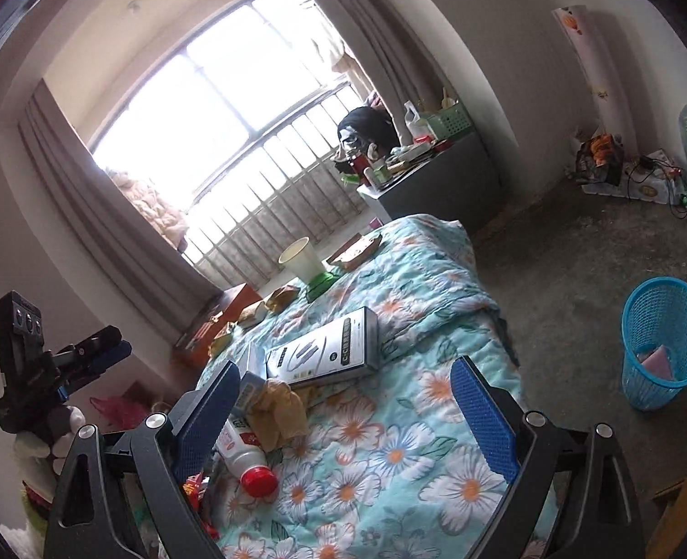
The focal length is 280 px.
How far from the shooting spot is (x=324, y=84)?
207.5 cm

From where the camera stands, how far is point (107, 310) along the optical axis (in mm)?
1089

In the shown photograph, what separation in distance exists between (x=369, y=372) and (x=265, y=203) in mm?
2299

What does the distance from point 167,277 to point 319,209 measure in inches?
57.16

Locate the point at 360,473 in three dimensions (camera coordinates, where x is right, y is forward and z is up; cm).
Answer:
(1.6, 21.4, -17.9)

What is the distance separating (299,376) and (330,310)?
14.2cm

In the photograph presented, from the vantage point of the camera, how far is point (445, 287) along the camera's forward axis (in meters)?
0.33

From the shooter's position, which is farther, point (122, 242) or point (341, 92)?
point (341, 92)

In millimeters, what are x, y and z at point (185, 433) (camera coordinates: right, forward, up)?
(-49, 67, -48)

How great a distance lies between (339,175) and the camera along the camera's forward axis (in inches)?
92.08

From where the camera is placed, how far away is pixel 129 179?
1.61 metres

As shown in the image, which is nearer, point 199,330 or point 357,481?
point 357,481

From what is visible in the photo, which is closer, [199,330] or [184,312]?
[199,330]

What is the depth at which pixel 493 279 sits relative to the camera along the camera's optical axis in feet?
3.09

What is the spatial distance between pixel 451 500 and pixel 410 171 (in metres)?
1.13

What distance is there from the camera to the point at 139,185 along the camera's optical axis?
1.72 m

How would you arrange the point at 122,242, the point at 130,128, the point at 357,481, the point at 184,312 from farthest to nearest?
the point at 130,128 > the point at 184,312 > the point at 122,242 > the point at 357,481

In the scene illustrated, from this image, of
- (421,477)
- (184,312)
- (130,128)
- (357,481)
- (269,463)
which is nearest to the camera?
(421,477)

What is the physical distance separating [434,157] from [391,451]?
110.6 centimetres

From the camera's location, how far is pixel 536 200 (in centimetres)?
106.7

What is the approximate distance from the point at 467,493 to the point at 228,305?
1.21m

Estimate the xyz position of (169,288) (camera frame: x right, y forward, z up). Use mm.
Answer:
(-1027, 1430, -47)

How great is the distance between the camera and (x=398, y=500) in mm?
167
